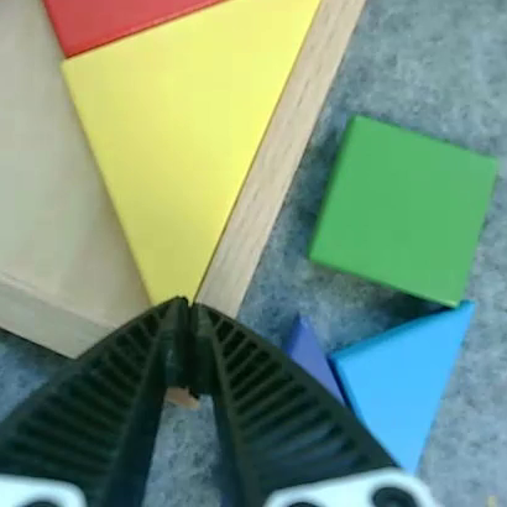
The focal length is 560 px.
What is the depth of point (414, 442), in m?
0.123
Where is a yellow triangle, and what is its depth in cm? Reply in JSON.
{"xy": [176, 99], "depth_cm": 12.8}
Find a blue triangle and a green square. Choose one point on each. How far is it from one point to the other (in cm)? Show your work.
Blue triangle: at (392, 374), depth ≈ 12.4 cm
Green square: at (401, 221), depth ≈ 12.6 cm
Gap across the image ≈ 3.4 cm
Depth gap = 12.6 − 12.4 = 0.2 cm
Distance = √(gap across the image² + depth gap²) = √(3.4² + 0.2²) = 3.4 cm
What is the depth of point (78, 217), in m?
0.132
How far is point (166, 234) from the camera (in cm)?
12.5
